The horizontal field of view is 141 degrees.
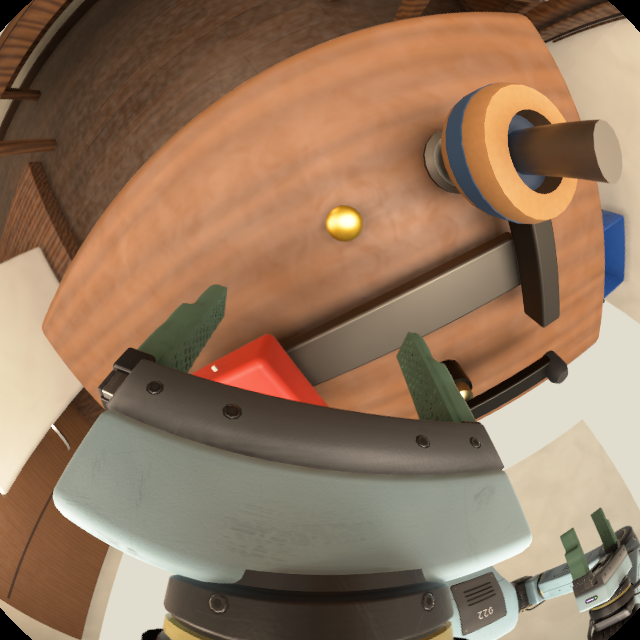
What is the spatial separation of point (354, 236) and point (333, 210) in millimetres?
32

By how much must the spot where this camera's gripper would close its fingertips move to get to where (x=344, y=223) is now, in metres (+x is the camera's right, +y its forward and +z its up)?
(0.025, 0.080, 0.093)

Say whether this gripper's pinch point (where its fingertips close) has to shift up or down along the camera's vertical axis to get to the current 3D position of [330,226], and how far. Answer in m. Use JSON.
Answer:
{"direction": "up", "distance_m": 0.091}

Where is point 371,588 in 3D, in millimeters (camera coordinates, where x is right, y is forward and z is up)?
(8, 24, -41)

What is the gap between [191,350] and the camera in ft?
0.33

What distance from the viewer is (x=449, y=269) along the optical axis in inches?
8.96

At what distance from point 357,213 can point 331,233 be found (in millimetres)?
32

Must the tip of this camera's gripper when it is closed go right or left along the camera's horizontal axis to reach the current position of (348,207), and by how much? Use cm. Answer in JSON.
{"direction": "right", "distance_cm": 2.8}

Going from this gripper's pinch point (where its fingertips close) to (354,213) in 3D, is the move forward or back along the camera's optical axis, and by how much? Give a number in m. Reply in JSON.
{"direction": "forward", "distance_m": 0.076}

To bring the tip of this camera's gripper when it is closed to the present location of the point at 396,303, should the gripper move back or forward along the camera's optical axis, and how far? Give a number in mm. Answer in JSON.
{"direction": "forward", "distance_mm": 91}

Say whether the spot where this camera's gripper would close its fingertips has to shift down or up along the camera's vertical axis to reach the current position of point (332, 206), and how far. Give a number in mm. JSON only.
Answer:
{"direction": "up", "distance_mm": 111}

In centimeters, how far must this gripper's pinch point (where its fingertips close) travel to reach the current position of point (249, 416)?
10.0

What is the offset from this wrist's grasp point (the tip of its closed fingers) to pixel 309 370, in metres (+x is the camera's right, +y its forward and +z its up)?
(-0.010, 0.129, -0.053)

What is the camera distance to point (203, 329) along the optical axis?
114mm

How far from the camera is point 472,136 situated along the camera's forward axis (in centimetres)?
10.3

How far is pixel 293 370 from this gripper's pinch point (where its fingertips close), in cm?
10.4

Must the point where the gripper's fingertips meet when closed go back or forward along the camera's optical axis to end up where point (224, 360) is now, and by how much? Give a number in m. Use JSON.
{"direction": "forward", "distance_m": 0.086}

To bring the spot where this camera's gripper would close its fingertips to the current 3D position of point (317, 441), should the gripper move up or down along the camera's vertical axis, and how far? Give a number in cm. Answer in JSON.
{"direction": "down", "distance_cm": 2.6}

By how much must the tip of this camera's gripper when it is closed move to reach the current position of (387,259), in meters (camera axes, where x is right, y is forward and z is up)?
(0.071, 0.104, 0.065)
